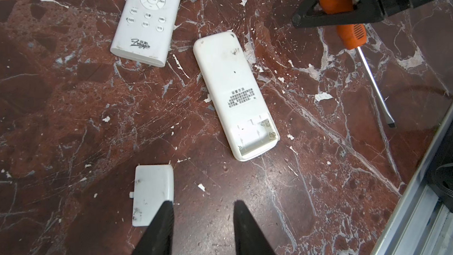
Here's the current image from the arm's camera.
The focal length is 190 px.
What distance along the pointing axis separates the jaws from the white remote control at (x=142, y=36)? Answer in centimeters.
It's 14.3 cm.
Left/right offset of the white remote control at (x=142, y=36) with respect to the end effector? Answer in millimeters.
Estimate: 61 mm left.
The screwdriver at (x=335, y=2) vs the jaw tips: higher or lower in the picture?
The screwdriver at (x=335, y=2) is higher in the picture.
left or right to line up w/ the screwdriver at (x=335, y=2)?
It's right for the screwdriver at (x=335, y=2).
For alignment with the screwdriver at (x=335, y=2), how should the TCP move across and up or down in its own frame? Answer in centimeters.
Shift 13.9 cm right and 9.0 cm up.
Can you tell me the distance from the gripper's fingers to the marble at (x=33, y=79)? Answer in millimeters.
Estimated at 198 mm.
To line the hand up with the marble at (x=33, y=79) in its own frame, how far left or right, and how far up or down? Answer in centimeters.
Move 16.1 cm left and 2.8 cm up.
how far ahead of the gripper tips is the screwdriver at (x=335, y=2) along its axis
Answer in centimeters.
The screwdriver at (x=335, y=2) is 15.4 cm ahead.
